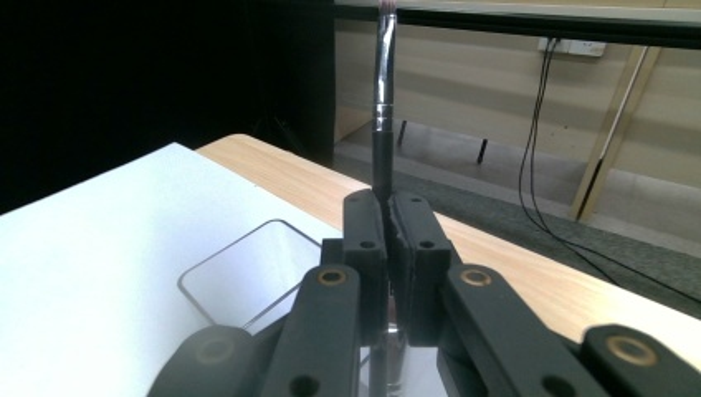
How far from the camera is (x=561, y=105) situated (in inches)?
44.70

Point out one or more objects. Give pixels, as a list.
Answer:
- thin make-up brush [382, 124]

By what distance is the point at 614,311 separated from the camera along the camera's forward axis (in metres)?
0.277

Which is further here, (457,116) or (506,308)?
(457,116)

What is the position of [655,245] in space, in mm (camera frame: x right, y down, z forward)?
(1045, 165, 1218)

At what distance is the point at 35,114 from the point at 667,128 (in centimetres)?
154.3

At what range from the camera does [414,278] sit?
0.076 m

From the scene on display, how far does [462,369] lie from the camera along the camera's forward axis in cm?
6.9

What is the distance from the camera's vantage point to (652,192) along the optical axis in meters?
1.427

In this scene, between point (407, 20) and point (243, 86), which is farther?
point (243, 86)

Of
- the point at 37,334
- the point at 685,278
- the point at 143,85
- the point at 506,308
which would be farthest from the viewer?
the point at 685,278

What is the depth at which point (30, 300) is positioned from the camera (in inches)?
11.43

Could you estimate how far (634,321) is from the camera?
0.270 m

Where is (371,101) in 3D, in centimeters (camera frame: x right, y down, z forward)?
(9.4, -41.9, 157.5)

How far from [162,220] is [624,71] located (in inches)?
47.74

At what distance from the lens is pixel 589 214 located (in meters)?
1.316

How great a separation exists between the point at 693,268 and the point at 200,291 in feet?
4.978

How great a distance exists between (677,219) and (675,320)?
140.2cm
